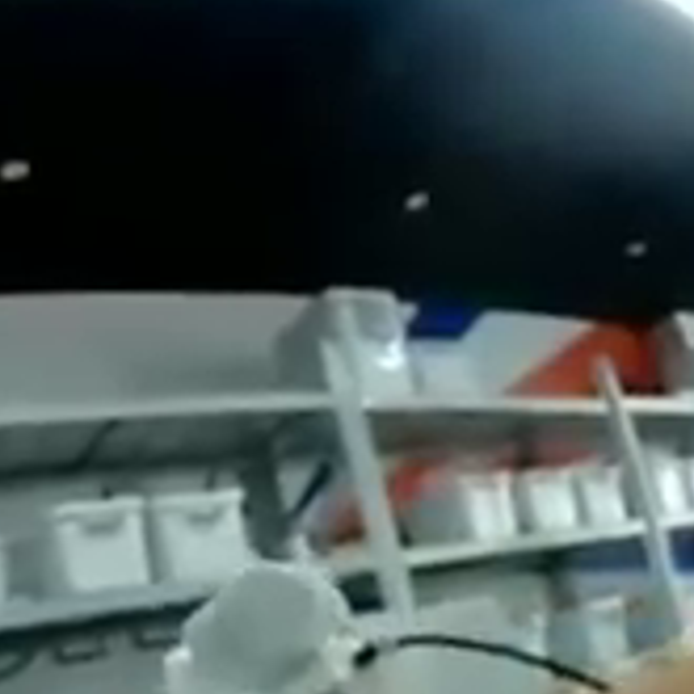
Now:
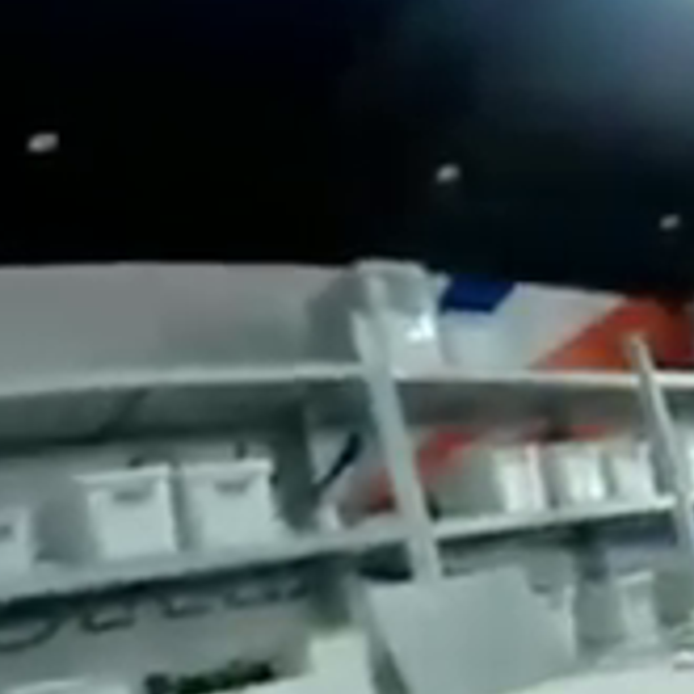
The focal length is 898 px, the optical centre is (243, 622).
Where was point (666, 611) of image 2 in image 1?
[638, 636]
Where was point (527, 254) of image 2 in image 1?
[496, 280]
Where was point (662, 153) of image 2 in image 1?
[630, 179]
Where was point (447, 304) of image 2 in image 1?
[416, 332]
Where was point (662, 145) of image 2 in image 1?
[630, 170]
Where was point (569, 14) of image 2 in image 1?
[539, 41]
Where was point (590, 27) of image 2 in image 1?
[559, 54]
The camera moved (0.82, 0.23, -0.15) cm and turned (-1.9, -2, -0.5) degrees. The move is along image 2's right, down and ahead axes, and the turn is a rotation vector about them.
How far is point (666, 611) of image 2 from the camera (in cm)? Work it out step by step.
In image 1: (638, 636)
Lens distortion: too large to triangulate
Depth by eye ≈ 359.9 cm
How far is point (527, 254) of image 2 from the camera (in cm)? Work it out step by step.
In image 1: (496, 280)
Lens distortion: too large to triangulate
Depth by eye ≈ 392.5 cm
